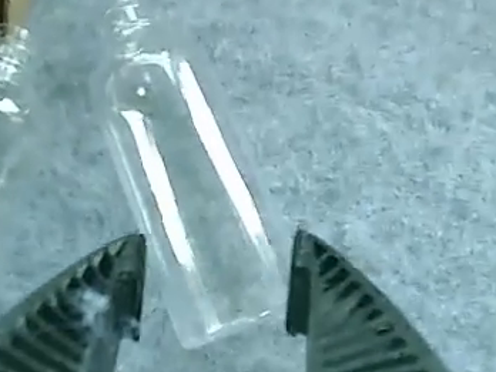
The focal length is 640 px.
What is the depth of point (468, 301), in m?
0.23
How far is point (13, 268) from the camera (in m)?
0.20
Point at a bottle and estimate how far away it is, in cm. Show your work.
Location: (193, 198)
Opposite edges: (125, 183), (235, 144)
Apparent span = sqrt((235 - 125)**2 + (183 - 144)**2) = 117 px
Physical span ~ 4.1 cm
Distance from the camera = focal length * physical span / apparent span = 640 * 4.1 / 117 = 22.4 cm
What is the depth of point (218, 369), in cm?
20.0
